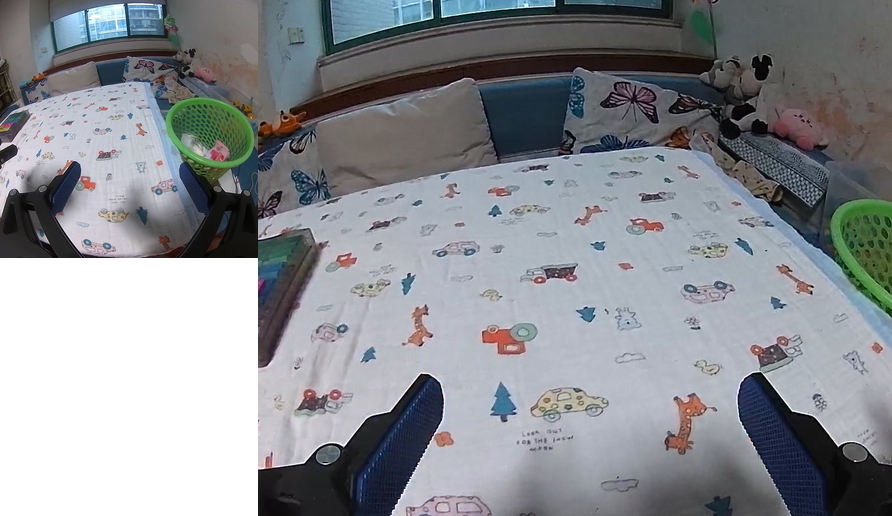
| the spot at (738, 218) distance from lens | 44.4cm. |
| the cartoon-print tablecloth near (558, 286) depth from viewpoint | 34.4cm. |
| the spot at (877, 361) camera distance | 23.9cm. |
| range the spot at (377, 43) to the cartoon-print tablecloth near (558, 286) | 192.9cm. |
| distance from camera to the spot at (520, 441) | 21.5cm. |
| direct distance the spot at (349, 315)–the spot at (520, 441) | 22.5cm. |
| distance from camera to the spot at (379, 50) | 151.0cm. |
